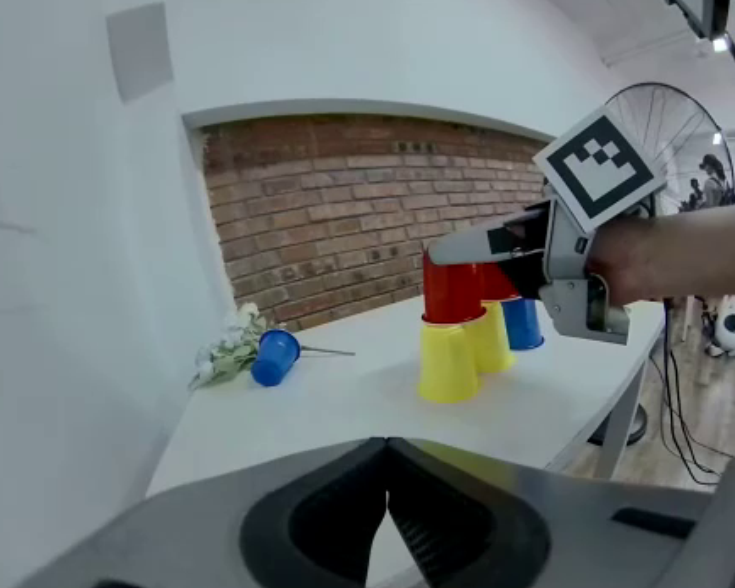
From where the picture was taken, point (x=312, y=116) is about 821 mm away.
From the camera's viewpoint, the farther of point (x=481, y=134) and point (x=602, y=234) is point (x=481, y=134).
Looking through the camera, point (x=261, y=273) is about 800 mm away.
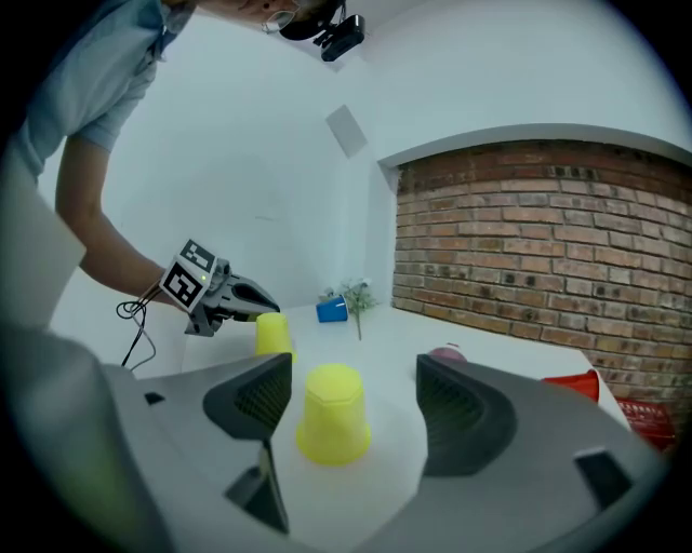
From where the picture was taken, point (x=265, y=133) is about 475 mm away.
From the camera's viewpoint, the farther of point (x=430, y=297) and point (x=496, y=239) is point (x=430, y=297).
Looking through the camera, point (x=236, y=150) is about 424 mm away.
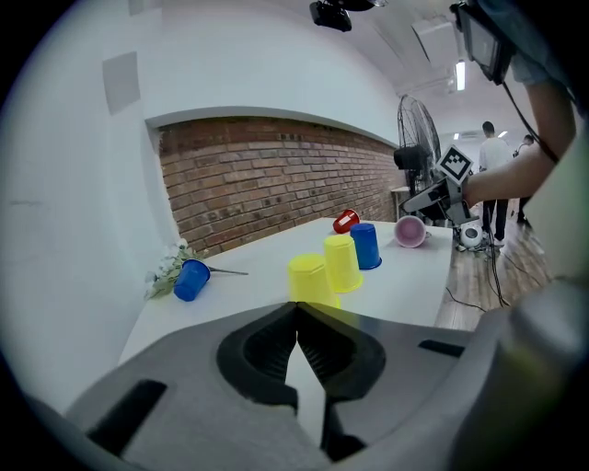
From where the picture was taken, point (x=255, y=186) is about 764 mm away.
From the camera's viewpoint, the farther of point (x=240, y=233) and point (x=343, y=205) is point (x=343, y=205).
Looking through the camera, point (x=220, y=305) is about 220 mm away.
